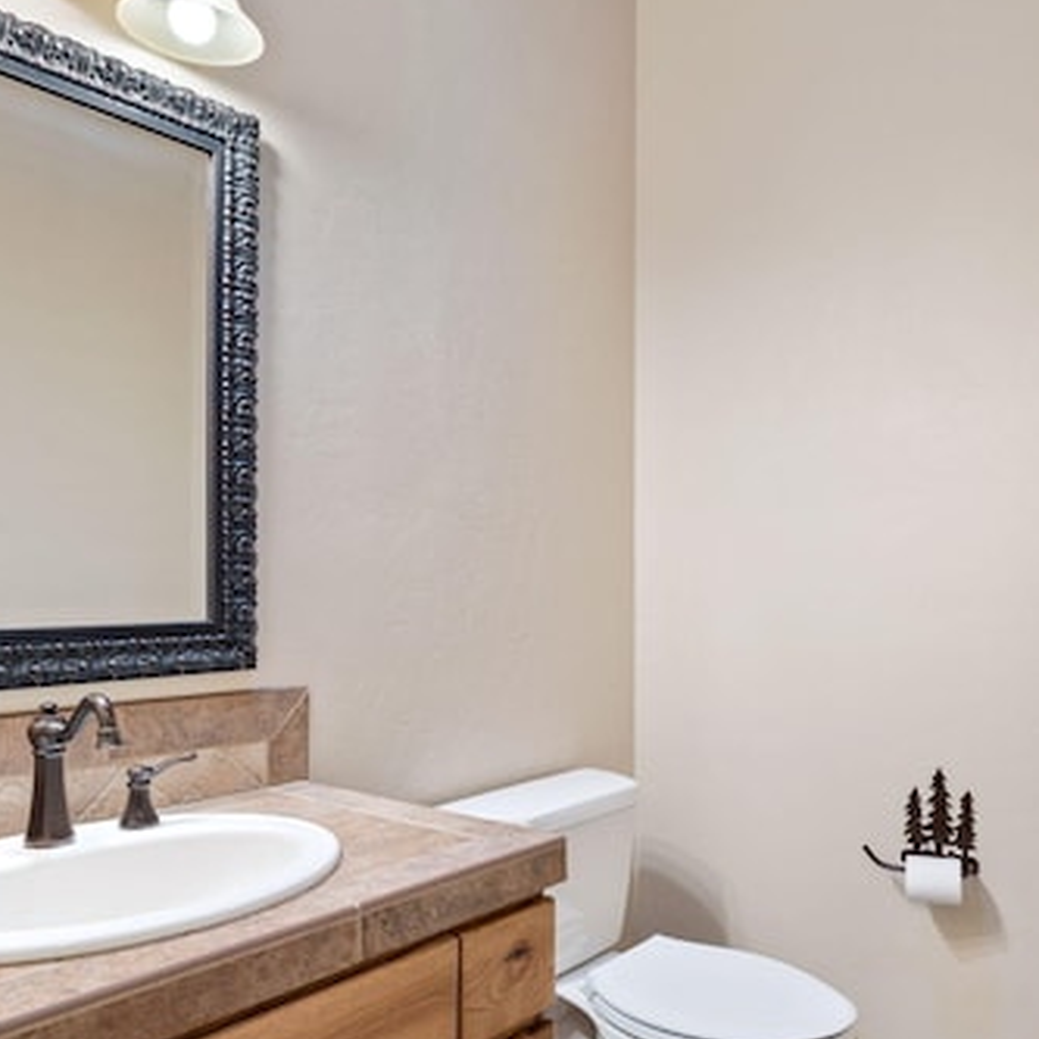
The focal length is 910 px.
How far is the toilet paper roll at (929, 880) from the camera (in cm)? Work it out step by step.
Opposite edges: (901, 879), (964, 879)
Real size ~ 12.5 cm
Size in pixels = 964 - 901 = 63 px
Distance from the camera = focal length * real size / size in pixels = 910 * 12.5 / 63 = 180.6 cm
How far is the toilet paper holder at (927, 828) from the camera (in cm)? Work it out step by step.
Opposite edges: (861, 848), (978, 848)
Real size ~ 23.9 cm
Size in pixels = 978 - 861 = 117 px
Distance from the camera = focal length * real size / size in pixels = 910 * 23.9 / 117 = 185.9 cm
